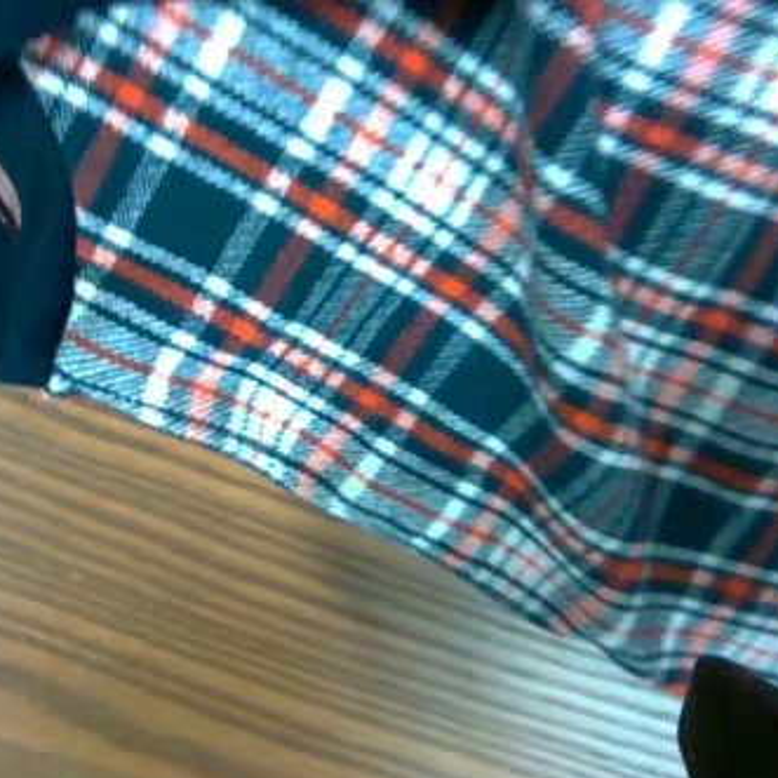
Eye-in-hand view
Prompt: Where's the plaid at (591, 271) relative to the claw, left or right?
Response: right

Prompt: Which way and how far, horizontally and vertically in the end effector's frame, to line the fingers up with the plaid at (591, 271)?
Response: right 2.4 in, up 1.1 in

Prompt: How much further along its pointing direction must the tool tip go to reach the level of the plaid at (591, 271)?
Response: 3.8 in

